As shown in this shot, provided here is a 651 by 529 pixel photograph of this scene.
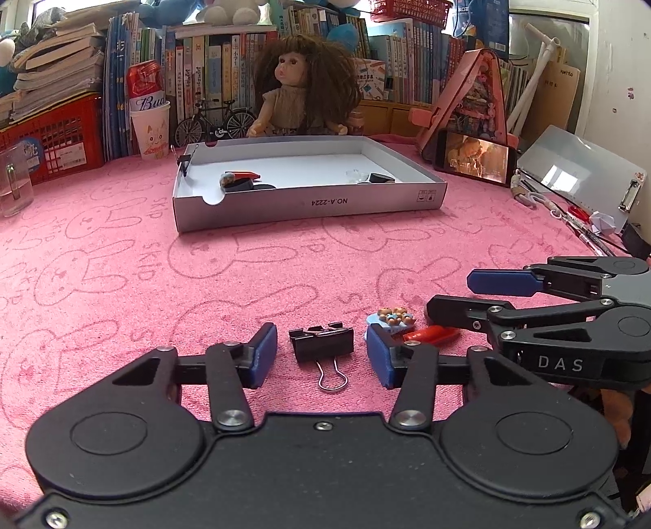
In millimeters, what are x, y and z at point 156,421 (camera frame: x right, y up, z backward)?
(-37, -36, -52)

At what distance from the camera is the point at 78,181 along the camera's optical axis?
0.394 meters

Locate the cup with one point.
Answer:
(14, 183)

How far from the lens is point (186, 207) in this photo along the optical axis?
0.814ft

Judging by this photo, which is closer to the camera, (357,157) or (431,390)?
(431,390)

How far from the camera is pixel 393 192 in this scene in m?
0.317

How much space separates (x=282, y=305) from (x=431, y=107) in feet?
2.402

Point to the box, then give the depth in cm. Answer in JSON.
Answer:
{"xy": [309, 203], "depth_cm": 29.0}

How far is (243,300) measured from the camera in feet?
0.657

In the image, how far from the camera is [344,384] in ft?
0.500

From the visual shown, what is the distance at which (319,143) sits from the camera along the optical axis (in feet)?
1.606

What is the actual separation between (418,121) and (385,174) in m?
0.196

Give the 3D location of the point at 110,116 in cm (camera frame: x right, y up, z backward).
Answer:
(-41.5, 27.4, -43.6)

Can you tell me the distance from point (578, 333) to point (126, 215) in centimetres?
39.2

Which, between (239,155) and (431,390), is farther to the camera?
(239,155)

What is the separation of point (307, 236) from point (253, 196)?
61mm

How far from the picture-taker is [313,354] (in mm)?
160

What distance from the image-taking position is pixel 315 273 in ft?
0.758

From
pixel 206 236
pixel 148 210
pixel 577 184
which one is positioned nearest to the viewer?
pixel 206 236
